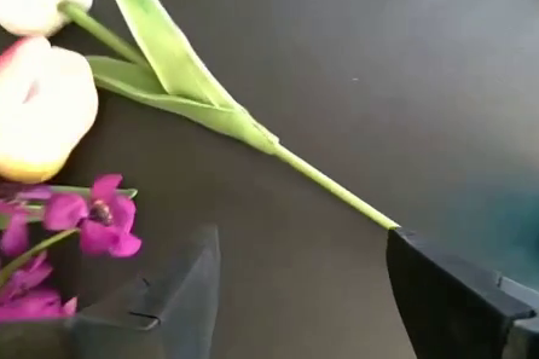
Suppose the tulip stem at (332, 186) stays put and the tulip buds at (24, 102) gets nudged toward it. Seen from the camera, does the tulip buds at (24, 102) slide left or right?
Answer:
right
With y pointing up, when moving the mouse from the tulip stem at (332, 186) to the tulip buds at (24, 102), is the vertical offset negative or positive?
Answer:
positive
After a left-right flip of the image, is the tulip buds at (24, 102) to the right or left of the tulip stem at (332, 186)?
Answer:
right
